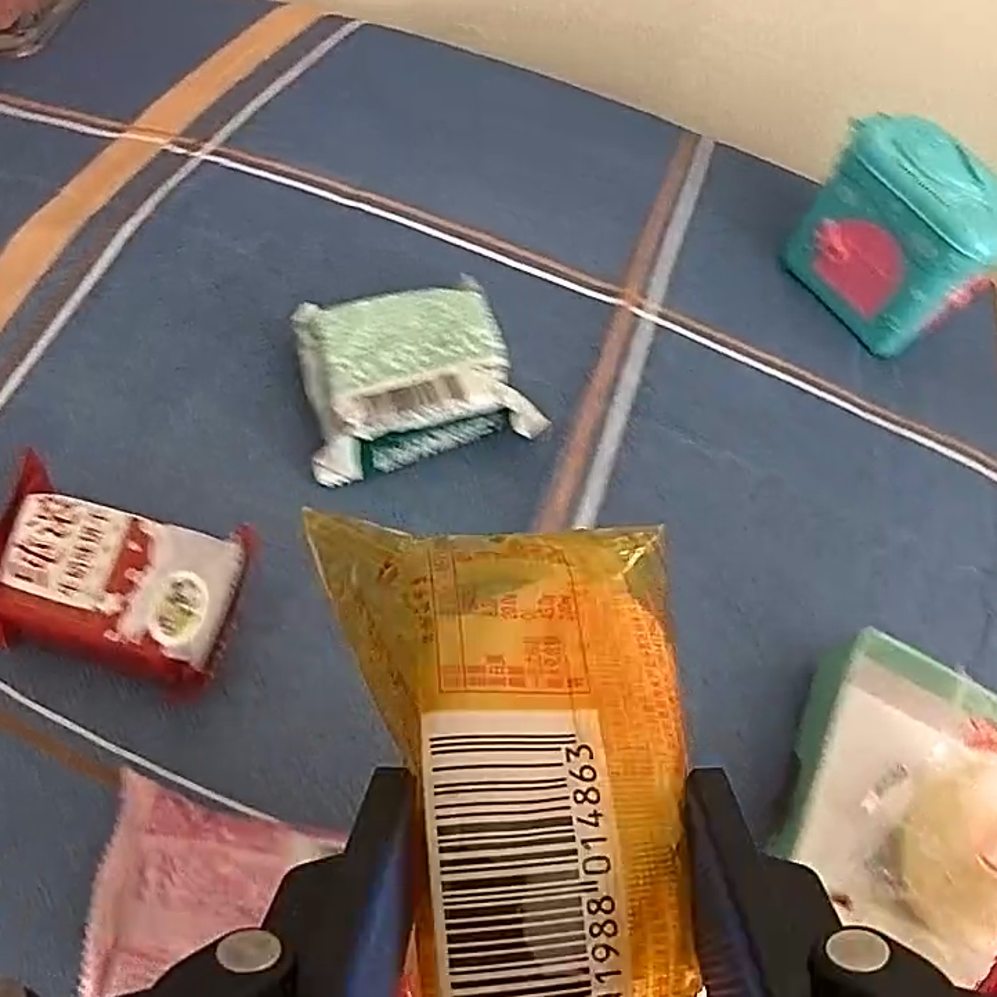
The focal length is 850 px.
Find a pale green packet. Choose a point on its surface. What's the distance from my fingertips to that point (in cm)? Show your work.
Where the fingertips would meet: at (540, 797), depth: about 13.1 cm
Pale green packet: at (403, 376), depth: about 25.6 cm
Forward = object depth - fingertip depth = 25.6 - 13.1 = 12.5 cm
Right of the fingertips: about -4.3 cm
Down from the fingertips: about -9.6 cm
Total distance = sqrt(forward^2 + right^2 + down^2) = sqrt(12.5^2 + (-4.3)^2 + (-9.6)^2) = 16.3 cm
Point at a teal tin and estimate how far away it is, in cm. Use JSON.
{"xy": [909, 221], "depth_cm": 30.4}
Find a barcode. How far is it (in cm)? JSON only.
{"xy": [526, 870], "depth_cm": 10.0}
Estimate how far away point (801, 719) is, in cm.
26.7
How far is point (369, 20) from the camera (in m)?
0.410
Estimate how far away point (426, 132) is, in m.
0.346
